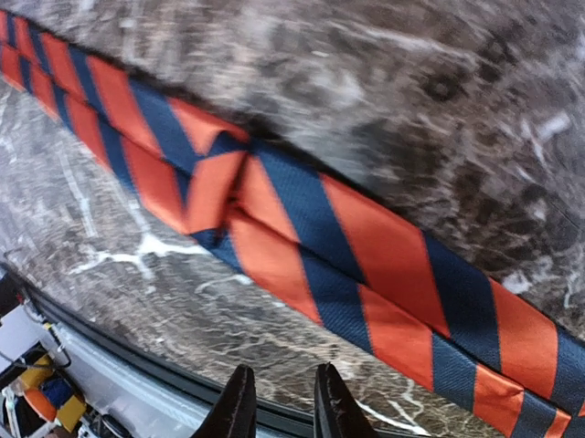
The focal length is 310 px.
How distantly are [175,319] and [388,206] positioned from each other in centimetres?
15.0

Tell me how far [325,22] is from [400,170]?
48 millimetres

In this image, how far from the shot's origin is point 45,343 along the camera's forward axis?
0.587 m

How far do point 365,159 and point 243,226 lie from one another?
0.162 feet

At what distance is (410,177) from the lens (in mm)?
87

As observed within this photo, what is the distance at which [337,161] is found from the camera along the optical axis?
9.4 centimetres

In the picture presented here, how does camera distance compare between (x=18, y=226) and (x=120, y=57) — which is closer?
(x=120, y=57)

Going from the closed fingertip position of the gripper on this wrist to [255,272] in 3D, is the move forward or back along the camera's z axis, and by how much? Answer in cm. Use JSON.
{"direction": "forward", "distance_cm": 2.5}

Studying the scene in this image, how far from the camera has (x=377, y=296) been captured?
10.5cm

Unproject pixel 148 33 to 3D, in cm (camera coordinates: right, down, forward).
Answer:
(-5.4, -7.4, 10.1)

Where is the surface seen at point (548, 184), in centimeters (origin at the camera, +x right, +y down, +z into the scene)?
(7.6, -1.0, 6.7)

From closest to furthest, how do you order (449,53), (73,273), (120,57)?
1. (449,53)
2. (120,57)
3. (73,273)

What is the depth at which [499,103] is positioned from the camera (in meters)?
0.066

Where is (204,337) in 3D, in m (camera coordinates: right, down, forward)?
(-0.048, 0.071, 0.175)

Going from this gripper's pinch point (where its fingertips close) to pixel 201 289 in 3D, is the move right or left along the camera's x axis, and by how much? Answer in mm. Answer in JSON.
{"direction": "left", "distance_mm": 42}

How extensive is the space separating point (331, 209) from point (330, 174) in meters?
0.011

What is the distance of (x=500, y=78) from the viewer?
0.207 feet

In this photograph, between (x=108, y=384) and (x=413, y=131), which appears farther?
(x=108, y=384)

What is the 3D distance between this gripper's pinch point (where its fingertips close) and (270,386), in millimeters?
91

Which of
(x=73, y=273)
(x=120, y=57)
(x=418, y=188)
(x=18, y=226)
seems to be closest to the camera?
(x=418, y=188)

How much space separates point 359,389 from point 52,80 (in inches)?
9.45

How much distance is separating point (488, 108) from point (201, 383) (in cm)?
24.5

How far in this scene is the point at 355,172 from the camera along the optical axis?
9.4 cm

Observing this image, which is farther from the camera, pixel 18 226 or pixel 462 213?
pixel 18 226

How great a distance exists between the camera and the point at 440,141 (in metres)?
0.078

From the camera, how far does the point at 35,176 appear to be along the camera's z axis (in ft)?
0.659

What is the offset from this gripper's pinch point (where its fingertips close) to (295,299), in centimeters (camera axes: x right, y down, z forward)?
(0.4, -2.1, 2.5)
